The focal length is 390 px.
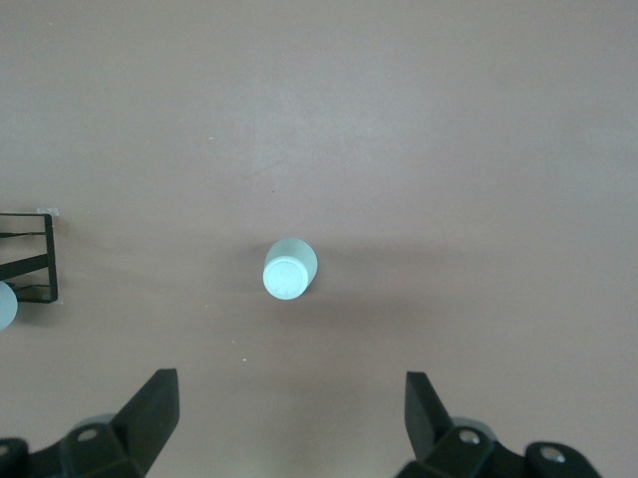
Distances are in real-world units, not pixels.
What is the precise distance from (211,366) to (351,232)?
0.293 m

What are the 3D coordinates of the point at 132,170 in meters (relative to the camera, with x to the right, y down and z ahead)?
(-0.266, -0.098, 0.539)

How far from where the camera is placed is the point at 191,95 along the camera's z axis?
0.522 m

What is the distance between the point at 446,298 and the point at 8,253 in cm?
64.1

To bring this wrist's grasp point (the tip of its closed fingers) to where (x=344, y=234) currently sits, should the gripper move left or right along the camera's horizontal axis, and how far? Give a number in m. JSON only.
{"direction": "right", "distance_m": 0.043}

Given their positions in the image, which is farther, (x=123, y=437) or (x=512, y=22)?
(x=512, y=22)

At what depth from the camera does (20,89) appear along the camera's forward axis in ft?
1.721

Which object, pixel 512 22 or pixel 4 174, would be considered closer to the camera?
pixel 512 22

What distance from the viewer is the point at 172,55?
1.687 feet

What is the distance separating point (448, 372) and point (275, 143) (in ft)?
1.378

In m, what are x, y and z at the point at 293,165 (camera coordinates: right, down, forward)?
(-0.039, -0.103, 0.534)

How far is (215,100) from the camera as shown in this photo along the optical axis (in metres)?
0.522

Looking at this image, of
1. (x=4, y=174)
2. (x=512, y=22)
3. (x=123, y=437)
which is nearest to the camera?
(x=123, y=437)

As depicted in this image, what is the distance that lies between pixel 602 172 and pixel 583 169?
0.027 m

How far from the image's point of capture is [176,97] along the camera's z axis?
1.715ft

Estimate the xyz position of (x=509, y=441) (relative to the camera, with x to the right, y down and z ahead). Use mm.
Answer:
(292, 312, 592)

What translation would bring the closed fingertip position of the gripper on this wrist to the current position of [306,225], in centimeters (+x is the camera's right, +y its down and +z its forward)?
(-1.0, -8.1, 38.3)

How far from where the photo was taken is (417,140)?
526mm

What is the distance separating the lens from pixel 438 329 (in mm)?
566

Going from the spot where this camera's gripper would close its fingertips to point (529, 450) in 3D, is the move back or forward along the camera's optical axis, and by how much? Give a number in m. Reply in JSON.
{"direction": "back", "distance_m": 0.065}

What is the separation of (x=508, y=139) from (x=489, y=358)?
317mm

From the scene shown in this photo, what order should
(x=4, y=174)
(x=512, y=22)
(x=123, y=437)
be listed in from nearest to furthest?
(x=123, y=437) < (x=512, y=22) < (x=4, y=174)

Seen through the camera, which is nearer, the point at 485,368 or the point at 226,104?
the point at 226,104

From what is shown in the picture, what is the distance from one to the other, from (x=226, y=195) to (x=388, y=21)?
31.8cm

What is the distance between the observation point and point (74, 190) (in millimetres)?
545

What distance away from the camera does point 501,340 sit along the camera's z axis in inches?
22.32

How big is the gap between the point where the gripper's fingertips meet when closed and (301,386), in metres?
0.451
